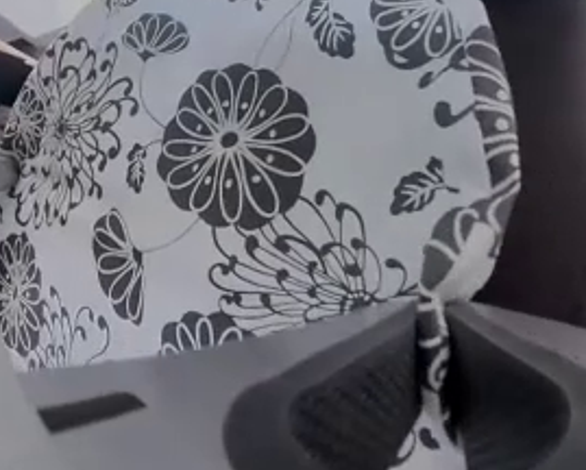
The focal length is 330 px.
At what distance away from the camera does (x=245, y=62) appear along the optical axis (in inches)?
6.34

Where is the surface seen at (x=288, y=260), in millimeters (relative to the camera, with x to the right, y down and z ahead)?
(-2, 11, 152)

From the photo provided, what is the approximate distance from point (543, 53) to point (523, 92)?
0.086ft

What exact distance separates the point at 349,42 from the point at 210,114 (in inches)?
3.27

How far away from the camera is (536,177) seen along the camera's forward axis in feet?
0.358

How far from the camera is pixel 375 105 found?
12.4cm

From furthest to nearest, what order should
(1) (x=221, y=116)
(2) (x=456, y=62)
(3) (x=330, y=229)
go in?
1. (1) (x=221, y=116)
2. (3) (x=330, y=229)
3. (2) (x=456, y=62)

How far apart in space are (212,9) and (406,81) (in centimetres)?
12.7

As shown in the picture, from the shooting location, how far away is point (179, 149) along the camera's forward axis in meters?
0.182

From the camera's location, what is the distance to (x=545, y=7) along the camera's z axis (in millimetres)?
104

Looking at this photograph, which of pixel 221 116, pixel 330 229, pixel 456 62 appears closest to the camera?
pixel 456 62

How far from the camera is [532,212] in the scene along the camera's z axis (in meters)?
0.111

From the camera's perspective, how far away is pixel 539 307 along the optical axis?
0.110 metres

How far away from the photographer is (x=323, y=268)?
0.144 m

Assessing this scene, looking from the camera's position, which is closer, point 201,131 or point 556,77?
point 556,77

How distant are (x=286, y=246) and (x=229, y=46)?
0.355 ft

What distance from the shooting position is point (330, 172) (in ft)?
0.457

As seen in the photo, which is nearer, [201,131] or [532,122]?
[532,122]

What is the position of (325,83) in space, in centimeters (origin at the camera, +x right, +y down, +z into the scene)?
(1.1, -6.5, 13.7)

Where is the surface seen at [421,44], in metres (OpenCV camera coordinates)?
(0.046, -0.074, 0.108)

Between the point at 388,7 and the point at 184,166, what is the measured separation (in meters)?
0.129

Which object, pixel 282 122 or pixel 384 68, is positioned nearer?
pixel 384 68

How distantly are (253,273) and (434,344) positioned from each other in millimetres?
86
